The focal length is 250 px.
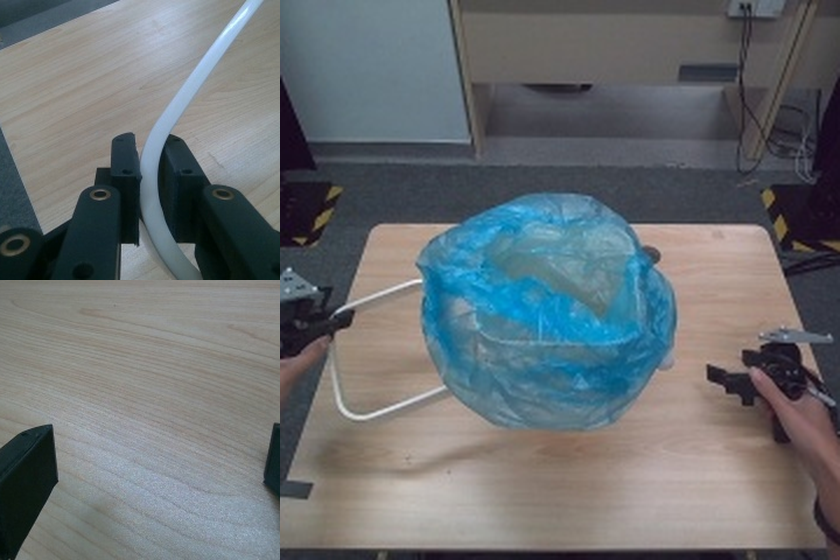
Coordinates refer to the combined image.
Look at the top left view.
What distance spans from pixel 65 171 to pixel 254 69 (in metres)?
0.248

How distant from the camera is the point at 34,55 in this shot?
33.8 centimetres

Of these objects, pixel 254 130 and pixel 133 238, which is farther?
pixel 254 130

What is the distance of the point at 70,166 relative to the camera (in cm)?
24.8

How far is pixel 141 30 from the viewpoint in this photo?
1.178ft

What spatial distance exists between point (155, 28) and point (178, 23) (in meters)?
0.034

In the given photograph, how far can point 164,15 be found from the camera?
37.6 centimetres

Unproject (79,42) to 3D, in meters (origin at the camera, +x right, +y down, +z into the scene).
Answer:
(-0.085, -0.137, 0.349)

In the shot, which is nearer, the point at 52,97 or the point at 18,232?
the point at 18,232

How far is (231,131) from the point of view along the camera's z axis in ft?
0.873

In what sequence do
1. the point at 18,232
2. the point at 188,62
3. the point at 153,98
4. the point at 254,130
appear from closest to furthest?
the point at 18,232, the point at 254,130, the point at 153,98, the point at 188,62

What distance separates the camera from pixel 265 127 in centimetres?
26.8

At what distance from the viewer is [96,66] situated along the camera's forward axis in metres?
0.322

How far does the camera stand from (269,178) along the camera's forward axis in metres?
0.238

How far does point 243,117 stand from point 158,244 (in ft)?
0.749

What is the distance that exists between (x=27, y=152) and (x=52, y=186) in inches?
1.98

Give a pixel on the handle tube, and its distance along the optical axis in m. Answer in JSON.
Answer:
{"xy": [152, 175], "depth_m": 0.089}

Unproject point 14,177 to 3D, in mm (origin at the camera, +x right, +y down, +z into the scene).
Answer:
(-457, 138, 886)
